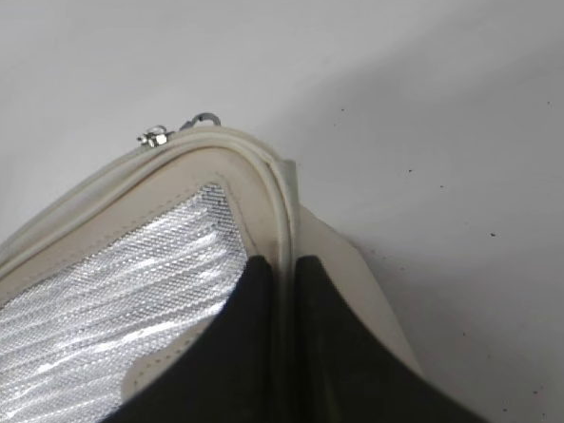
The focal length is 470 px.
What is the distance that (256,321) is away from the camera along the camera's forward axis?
0.088 meters

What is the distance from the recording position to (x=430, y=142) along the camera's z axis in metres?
0.241

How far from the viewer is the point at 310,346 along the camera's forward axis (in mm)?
81

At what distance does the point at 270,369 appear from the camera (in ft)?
0.318

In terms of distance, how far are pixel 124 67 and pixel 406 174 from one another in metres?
0.225

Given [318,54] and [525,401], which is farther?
[318,54]

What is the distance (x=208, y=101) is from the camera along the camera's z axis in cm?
30.5

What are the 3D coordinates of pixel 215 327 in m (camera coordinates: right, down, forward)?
(-0.012, 0.021, 0.086)

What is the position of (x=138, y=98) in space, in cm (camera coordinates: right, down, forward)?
(-10.1, -8.0, 32.9)

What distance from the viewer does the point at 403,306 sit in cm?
22.2

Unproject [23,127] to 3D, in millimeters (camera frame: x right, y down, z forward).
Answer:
(-198, -64, 362)

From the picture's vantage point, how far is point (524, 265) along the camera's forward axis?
208 mm

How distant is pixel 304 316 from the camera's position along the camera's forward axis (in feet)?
0.299

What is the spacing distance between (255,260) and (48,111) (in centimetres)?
31.0

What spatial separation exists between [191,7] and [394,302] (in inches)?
9.96

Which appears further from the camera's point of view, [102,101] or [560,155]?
[102,101]

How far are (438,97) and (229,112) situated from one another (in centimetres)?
12.7

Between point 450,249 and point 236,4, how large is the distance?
0.725ft

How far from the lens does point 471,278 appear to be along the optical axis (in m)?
0.214

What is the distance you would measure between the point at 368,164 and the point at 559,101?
0.314 feet
